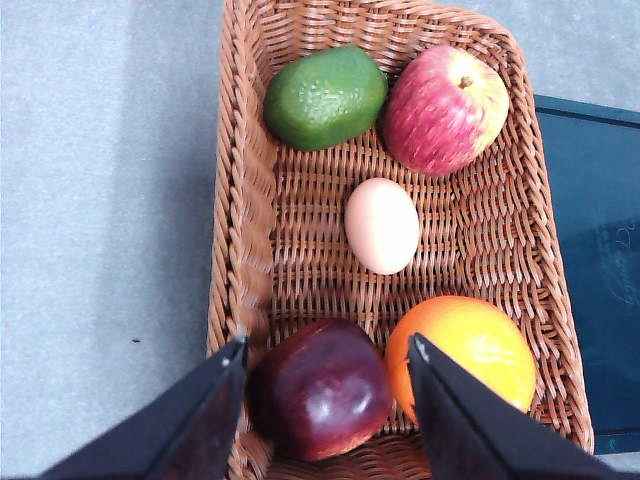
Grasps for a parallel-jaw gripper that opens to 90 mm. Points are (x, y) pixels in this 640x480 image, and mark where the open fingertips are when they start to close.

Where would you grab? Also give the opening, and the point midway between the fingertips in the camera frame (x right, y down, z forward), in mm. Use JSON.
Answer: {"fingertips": [[321, 202], [414, 274]], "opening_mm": 74, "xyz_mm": [22, 0, 284]}

